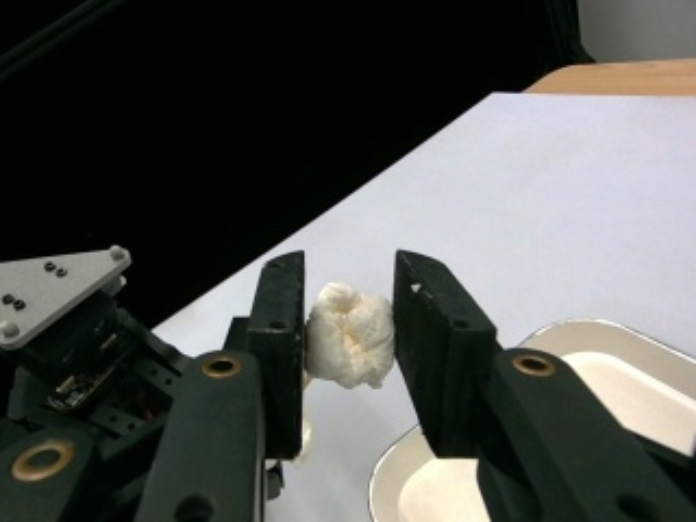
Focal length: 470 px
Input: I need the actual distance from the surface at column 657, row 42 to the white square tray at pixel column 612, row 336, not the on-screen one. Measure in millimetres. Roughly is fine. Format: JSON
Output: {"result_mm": 1102}
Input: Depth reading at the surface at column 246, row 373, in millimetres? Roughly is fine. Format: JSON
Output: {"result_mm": 68}
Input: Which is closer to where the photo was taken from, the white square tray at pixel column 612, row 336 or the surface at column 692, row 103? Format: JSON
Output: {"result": "white square tray at pixel column 612, row 336"}
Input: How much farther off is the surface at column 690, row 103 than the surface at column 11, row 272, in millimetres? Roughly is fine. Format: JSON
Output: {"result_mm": 195}
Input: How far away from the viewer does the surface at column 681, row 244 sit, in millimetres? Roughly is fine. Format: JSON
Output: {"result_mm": 279}
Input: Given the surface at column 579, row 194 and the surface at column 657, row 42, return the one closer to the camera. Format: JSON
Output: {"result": "surface at column 579, row 194"}
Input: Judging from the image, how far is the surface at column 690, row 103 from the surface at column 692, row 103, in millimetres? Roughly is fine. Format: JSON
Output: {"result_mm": 2}
